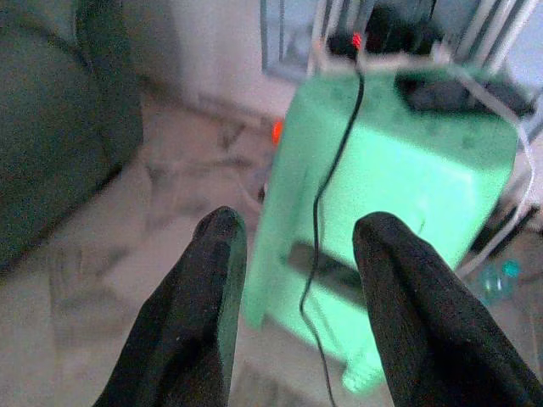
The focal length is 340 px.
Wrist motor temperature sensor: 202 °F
How far back from the lens is the stool at 399,178? Answer: 39.0 cm
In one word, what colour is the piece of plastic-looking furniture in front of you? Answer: Green
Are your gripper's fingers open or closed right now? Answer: They are open.
Estimate how far from the lens the point at 472,143 is. Answer: 37.5 cm
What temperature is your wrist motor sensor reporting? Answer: My wrist motor sensor is reporting 202 °F.
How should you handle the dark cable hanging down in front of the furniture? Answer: Grip it gently and avoid yanking it, so that whatever it is attached to isn't pulled down.
Okay, the point at 426,221 versus the point at 133,271: which one's closer to the camera? Answer: the point at 426,221
I'd like the distance from the camera to the point at 467,175. Answer: 34.9 cm
